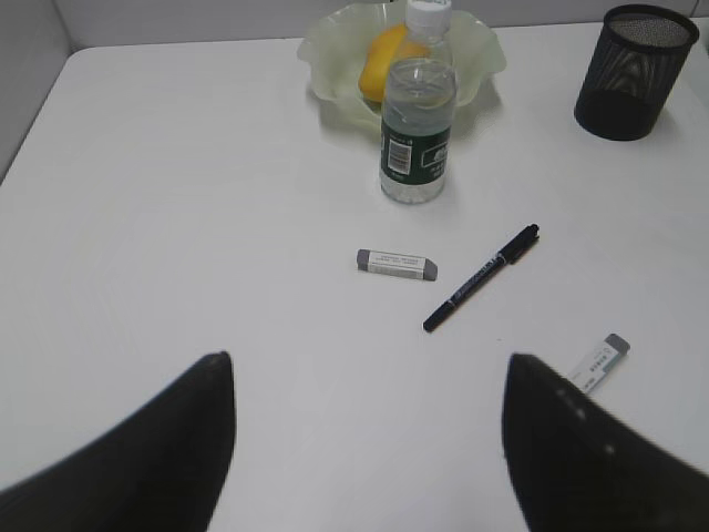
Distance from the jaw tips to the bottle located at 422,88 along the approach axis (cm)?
About 32.5 cm
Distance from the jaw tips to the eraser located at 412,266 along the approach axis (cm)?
About 30.0 cm
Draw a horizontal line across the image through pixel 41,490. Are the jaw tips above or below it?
Above
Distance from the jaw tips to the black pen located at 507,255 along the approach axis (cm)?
About 31.1 cm
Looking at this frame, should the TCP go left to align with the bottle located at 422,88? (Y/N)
N
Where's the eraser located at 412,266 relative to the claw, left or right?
Right
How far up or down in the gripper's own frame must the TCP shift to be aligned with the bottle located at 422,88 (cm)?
4.0 cm up
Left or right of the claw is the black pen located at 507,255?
Right
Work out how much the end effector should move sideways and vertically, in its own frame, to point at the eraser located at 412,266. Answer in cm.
4.1 cm to the right / 9.5 cm down
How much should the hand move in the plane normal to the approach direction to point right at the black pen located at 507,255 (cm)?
11.9 cm to the right / 8.9 cm down
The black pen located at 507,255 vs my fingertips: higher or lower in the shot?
Higher
